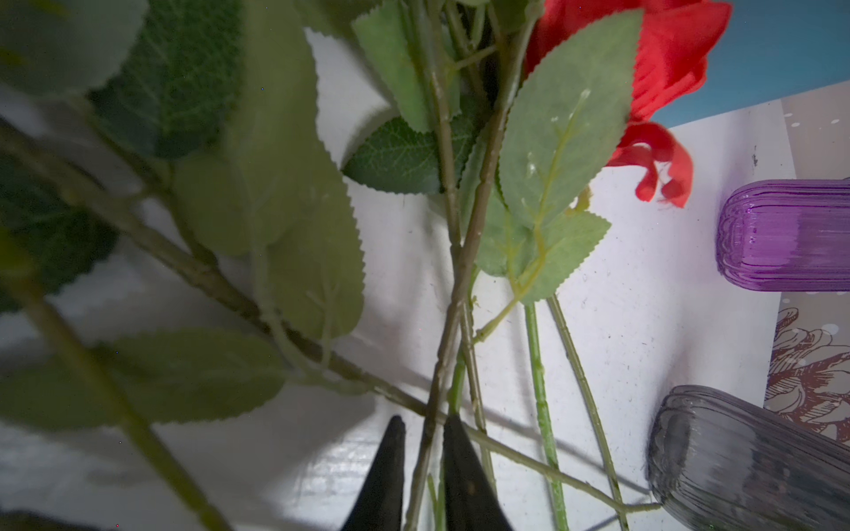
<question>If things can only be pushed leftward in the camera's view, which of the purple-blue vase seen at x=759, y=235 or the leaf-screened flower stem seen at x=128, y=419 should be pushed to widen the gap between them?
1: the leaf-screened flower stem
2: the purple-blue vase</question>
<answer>1</answer>
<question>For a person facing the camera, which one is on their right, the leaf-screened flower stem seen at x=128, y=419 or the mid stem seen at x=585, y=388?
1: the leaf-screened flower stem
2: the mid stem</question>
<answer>1</answer>
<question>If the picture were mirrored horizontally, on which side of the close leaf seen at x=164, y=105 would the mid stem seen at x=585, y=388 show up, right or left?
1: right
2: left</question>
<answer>2</answer>
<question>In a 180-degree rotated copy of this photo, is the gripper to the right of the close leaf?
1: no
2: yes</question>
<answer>1</answer>
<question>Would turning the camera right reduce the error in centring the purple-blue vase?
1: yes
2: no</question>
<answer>1</answer>
